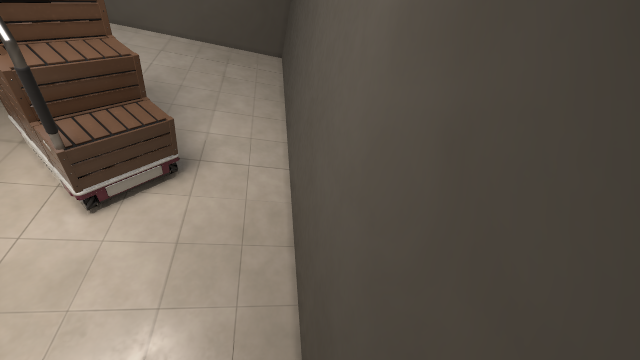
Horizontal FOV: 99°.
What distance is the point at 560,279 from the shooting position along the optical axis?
0.263 metres

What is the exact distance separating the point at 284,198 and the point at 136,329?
3.191 feet

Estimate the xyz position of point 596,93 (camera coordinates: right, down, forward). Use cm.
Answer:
(24.8, -7.8, 24.9)

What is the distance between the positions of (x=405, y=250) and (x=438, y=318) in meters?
0.126

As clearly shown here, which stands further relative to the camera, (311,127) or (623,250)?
(311,127)

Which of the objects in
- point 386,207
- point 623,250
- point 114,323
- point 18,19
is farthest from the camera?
point 18,19

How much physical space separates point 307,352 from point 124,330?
721mm

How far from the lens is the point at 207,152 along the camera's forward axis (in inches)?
75.39

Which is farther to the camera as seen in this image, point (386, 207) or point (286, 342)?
point (286, 342)

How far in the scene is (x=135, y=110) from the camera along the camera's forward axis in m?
1.430

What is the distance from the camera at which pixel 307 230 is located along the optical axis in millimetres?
1278

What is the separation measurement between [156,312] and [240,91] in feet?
6.609

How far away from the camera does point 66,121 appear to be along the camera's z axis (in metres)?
1.257

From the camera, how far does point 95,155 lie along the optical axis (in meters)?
1.246

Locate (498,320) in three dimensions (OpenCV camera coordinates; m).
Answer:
(0.206, 0.162, 0.321)

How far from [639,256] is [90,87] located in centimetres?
178.1

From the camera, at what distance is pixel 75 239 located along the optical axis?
1.285 m

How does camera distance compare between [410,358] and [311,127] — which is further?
[311,127]

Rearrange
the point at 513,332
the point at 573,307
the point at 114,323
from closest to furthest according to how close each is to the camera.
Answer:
the point at 573,307 < the point at 513,332 < the point at 114,323

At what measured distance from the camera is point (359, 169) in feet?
2.480

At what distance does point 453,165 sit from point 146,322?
1293 millimetres

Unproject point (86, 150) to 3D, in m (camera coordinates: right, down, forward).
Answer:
(-1.013, -0.128, 1.203)

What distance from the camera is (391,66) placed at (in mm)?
632
